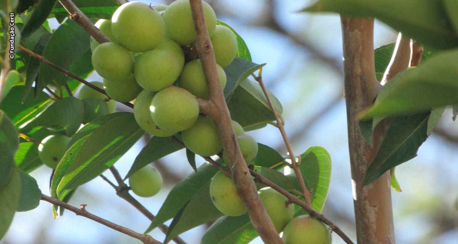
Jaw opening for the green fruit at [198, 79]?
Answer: about 0.024 m
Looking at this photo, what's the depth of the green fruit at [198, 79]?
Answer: about 0.377 m
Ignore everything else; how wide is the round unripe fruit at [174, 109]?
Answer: about 0.025 m
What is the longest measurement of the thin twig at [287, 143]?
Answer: about 0.088 m
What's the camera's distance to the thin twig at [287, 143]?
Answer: about 0.453 m
